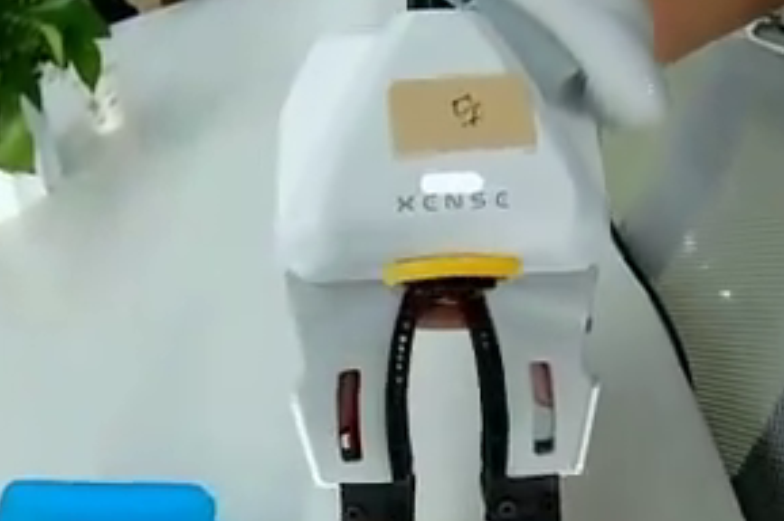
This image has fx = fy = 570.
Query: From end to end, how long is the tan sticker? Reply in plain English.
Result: It's 1.0 inches long.
